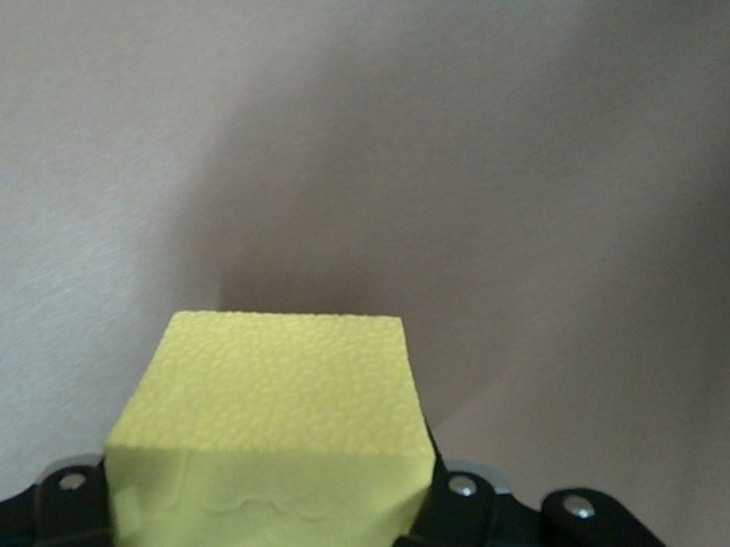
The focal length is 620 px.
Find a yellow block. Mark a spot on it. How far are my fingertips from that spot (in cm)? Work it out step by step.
Where the fingertips would meet: pixel (282, 444), depth ≈ 16.4 cm
Yellow block: pixel (269, 452), depth ≈ 11.1 cm
Ahead = object depth − fingertip depth = 11.1 − 16.4 = -5.3 cm
Right of the fingertips ≈ 0.1 cm
Down from the fingertips ≈ -1.9 cm
Distance = √(ahead² + right² + down²) = √((-5.3)² + 0.1² + (-1.9)²) = 5.6 cm
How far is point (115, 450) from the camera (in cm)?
11.2
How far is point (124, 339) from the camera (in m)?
0.187
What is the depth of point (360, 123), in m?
0.177
